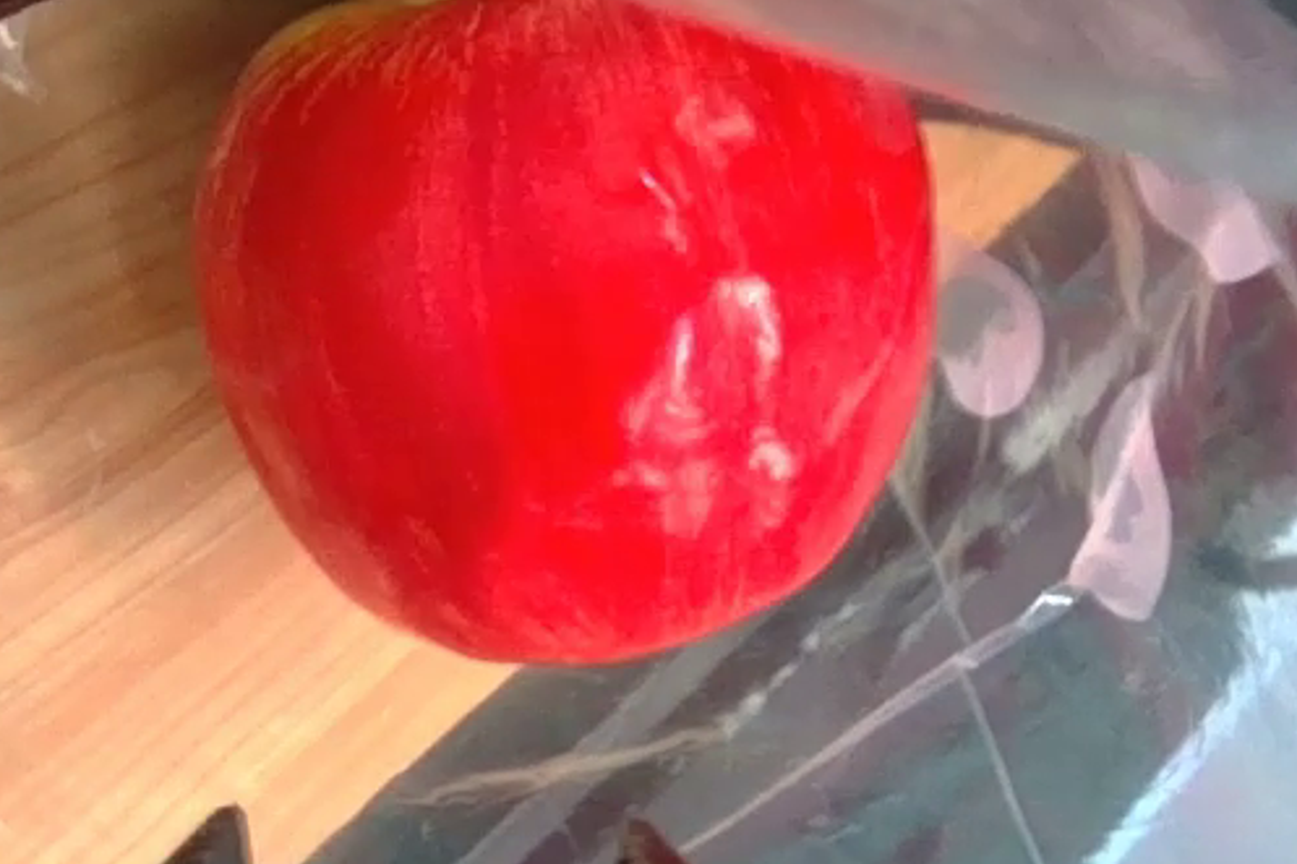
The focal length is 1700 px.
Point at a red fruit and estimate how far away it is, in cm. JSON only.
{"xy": [559, 212], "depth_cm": 15.9}
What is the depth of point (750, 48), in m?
0.167
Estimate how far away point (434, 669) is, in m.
0.252
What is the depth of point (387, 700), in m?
0.247
